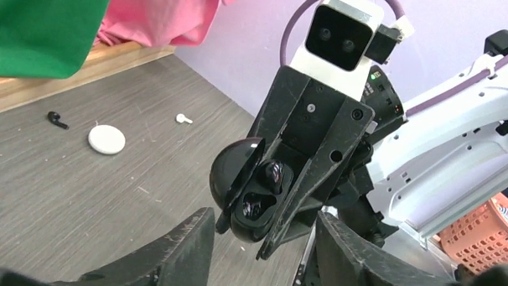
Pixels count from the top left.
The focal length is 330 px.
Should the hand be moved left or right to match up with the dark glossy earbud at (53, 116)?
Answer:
Going by the photo, left.
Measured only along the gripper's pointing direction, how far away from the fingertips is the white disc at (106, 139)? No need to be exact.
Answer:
26 centimeters from the fingertips.
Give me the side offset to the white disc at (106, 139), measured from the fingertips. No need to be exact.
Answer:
24 centimeters to the left to line up with the white disc at (106, 139).
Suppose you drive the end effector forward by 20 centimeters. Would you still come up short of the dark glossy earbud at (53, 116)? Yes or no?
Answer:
Yes
